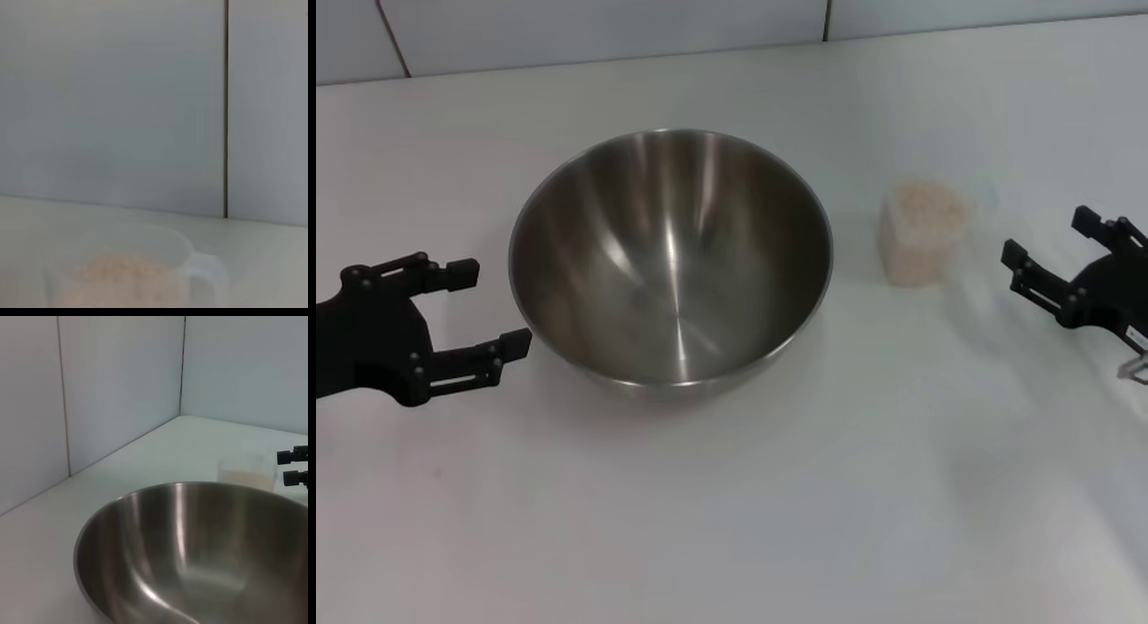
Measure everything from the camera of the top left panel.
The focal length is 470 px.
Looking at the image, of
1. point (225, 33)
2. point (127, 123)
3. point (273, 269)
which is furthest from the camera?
point (127, 123)

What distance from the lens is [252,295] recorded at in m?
0.339

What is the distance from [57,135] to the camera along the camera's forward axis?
0.545m

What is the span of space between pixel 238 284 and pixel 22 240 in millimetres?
213

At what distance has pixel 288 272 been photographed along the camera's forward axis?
0.368 m

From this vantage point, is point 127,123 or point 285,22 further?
point 127,123

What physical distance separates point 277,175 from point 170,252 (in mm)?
138

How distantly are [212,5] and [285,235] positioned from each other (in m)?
0.230

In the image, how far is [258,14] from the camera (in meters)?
0.430

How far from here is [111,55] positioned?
49.9 cm

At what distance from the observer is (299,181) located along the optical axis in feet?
1.463

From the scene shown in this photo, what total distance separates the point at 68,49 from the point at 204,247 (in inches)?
10.30

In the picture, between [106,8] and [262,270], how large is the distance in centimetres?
30.4

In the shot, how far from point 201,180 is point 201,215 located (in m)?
0.038

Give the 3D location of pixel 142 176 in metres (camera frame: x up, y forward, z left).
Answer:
(-0.025, 0.510, 0.012)

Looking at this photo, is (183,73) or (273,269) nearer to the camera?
(273,269)

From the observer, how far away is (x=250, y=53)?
43.9cm

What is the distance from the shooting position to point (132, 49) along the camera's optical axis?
1.600ft

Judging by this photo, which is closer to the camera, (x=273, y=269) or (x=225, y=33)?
(x=273, y=269)

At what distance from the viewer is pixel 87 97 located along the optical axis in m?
0.521

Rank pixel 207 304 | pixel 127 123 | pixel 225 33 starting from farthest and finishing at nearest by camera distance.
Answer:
1. pixel 127 123
2. pixel 225 33
3. pixel 207 304

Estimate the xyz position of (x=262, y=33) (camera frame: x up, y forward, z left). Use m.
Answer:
(0.112, 0.432, -0.101)

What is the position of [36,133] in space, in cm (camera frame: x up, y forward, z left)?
(2.4, 55.7, 13.6)
